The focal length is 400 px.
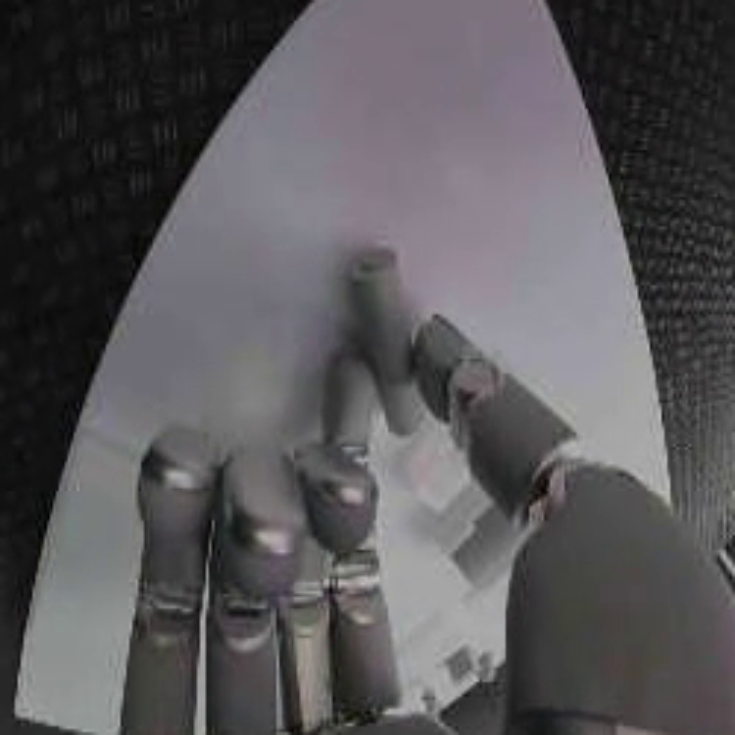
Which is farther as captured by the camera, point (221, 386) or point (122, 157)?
point (221, 386)

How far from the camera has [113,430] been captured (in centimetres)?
11.7

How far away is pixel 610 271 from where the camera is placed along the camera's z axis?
149mm

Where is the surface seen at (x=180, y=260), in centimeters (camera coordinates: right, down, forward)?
(-5.1, -2.6, 10.5)

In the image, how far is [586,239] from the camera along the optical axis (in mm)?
139

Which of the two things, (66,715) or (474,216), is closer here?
(474,216)

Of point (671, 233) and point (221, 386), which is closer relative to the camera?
point (221, 386)

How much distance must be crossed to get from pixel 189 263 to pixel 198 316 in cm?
1.3

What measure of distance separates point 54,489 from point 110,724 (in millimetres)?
190

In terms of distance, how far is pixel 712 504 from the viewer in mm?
339

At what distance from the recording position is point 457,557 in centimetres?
16.9

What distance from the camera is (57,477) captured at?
0.383 feet

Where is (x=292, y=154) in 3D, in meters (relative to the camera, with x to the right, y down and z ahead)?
(-0.020, -0.046, 0.102)

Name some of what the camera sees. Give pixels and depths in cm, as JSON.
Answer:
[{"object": "small peg", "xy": [380, 313], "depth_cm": 11.7}]

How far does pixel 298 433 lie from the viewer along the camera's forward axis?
0.140 m

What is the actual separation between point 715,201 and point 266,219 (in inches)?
8.37

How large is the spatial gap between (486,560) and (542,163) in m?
0.130

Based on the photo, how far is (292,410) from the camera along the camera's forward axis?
135 millimetres
